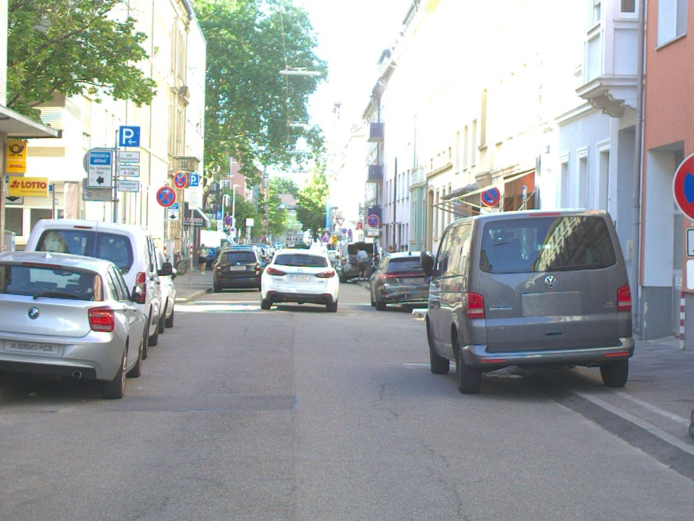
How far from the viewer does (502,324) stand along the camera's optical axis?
18.3 meters

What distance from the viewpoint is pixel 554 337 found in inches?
720

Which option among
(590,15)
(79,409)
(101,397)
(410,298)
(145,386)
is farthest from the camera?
(410,298)

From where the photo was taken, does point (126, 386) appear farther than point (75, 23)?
No

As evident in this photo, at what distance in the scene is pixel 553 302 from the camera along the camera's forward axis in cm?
1835

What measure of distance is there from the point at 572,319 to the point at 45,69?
27.4 m

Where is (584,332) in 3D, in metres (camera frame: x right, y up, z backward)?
(2.50, -0.74, -18.31)

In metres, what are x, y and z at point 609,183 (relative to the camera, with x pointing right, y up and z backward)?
(5.09, 1.48, -33.76)

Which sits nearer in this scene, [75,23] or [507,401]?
[507,401]

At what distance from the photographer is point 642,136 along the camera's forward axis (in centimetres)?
3111

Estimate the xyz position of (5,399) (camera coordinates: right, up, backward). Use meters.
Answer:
(-3.28, -1.32, -16.76)

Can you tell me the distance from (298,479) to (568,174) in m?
29.7

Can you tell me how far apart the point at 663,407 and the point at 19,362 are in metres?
6.26

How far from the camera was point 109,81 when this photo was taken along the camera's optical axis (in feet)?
148

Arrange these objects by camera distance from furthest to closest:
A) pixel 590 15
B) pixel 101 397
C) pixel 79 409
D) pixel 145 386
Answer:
1. pixel 590 15
2. pixel 145 386
3. pixel 101 397
4. pixel 79 409

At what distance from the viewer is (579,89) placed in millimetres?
38143

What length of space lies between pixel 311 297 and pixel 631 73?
1316cm

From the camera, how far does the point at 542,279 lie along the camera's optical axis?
18.4m

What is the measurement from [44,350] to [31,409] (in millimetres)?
594

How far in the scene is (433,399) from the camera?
1836cm

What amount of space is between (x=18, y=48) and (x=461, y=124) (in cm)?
3551

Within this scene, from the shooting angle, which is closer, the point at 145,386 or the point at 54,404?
the point at 54,404

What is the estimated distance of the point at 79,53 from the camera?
1708 inches
